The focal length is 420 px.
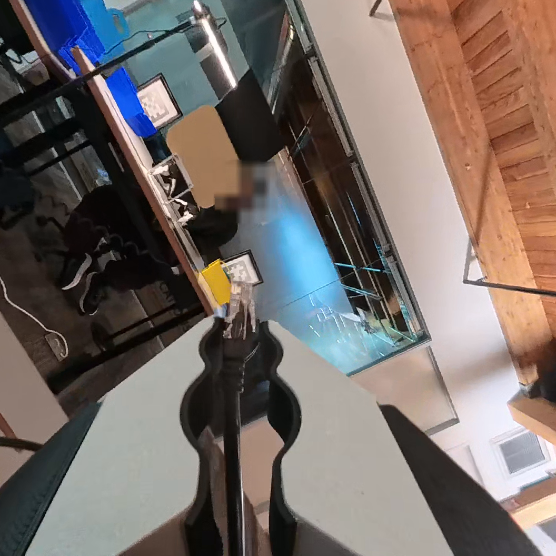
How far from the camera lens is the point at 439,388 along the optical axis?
437.1 cm

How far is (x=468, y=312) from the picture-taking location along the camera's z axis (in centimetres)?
428.9

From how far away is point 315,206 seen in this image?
4244 mm

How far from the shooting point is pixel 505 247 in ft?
13.699

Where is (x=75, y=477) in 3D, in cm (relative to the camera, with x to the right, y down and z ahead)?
(-3.7, 3.7, 6.9)

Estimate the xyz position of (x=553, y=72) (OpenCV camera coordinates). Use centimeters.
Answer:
(155.3, -111.0, 286.1)

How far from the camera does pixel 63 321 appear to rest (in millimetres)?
2368

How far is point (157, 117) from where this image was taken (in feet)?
9.097

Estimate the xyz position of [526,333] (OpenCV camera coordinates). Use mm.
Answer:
(2364, 597, 4251)

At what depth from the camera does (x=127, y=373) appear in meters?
2.876

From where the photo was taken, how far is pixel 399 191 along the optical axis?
416.1cm

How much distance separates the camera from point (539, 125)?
296.1cm
